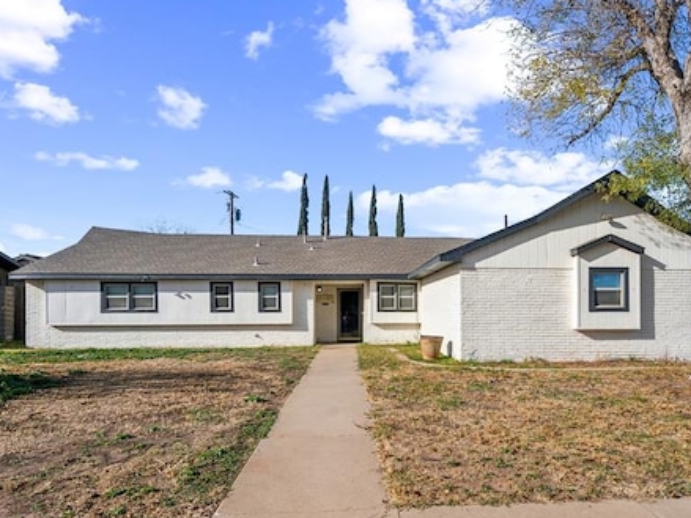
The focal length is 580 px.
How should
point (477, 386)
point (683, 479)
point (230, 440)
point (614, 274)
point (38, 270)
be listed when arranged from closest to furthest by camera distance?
point (683, 479) → point (230, 440) → point (477, 386) → point (614, 274) → point (38, 270)

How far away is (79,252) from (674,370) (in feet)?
64.7

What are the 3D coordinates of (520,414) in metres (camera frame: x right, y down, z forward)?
(2.48, 2.21, 8.06)

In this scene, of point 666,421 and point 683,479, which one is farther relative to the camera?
point 666,421

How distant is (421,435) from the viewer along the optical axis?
6.97 metres

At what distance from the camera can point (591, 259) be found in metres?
14.4

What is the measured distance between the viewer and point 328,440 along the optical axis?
6.91m

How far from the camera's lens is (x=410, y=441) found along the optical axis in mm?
6665

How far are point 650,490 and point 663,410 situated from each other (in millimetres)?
4028

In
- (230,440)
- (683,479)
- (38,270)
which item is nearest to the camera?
(683,479)

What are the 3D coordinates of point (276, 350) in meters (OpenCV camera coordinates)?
(-2.22, 2.97, 19.09)

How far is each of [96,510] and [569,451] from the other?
4.55m

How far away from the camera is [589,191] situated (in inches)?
563

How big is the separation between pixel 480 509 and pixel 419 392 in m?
5.57

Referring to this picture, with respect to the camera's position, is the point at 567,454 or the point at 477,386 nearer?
the point at 567,454

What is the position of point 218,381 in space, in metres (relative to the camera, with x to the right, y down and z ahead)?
(-2.51, 2.43, 11.72)

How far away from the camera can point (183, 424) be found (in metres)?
7.80

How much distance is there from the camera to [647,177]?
10.5m

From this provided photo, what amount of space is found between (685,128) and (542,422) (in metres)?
6.73

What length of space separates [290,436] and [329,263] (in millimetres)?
14886

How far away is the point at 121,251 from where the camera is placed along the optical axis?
73.9 feet

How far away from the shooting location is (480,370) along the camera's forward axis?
13045 mm

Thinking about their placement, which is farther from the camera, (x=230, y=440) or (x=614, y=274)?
(x=614, y=274)
